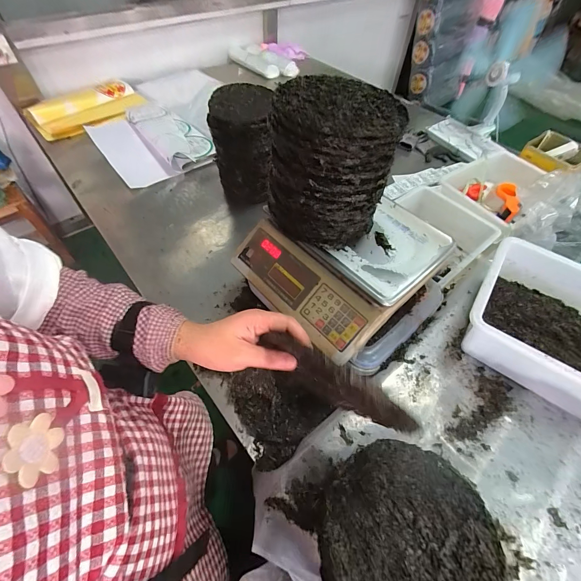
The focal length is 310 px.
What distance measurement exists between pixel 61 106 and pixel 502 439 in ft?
6.06

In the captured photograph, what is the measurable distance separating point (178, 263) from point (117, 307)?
0.56 metres

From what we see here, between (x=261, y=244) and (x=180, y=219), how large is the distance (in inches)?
19.58

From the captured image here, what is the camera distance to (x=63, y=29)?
1.31 meters

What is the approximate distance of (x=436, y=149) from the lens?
4.425ft

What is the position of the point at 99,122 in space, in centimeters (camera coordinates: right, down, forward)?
(-80.5, -71.0, 128.7)

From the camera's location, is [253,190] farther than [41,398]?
Yes

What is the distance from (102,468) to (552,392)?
25.94 inches

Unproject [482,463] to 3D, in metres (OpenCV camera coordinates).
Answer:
(0.302, 0.272, 0.480)

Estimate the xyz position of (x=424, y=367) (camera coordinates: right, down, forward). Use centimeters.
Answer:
(25.2, 14.4, 57.2)

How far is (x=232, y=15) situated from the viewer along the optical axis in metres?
1.70

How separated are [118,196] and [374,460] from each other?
43.32 inches

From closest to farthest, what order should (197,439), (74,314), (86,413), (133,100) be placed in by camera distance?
(86,413)
(74,314)
(197,439)
(133,100)

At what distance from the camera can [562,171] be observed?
1.05 metres

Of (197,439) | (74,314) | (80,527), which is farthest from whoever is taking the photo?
(197,439)

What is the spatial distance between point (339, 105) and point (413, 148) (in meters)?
1.05

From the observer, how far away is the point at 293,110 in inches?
17.18

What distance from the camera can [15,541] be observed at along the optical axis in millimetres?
170

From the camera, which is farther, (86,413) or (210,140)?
(210,140)

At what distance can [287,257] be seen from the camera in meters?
0.61

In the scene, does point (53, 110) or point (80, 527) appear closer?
point (80, 527)

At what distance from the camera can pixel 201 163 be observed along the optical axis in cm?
113.7

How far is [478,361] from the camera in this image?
22.99 inches
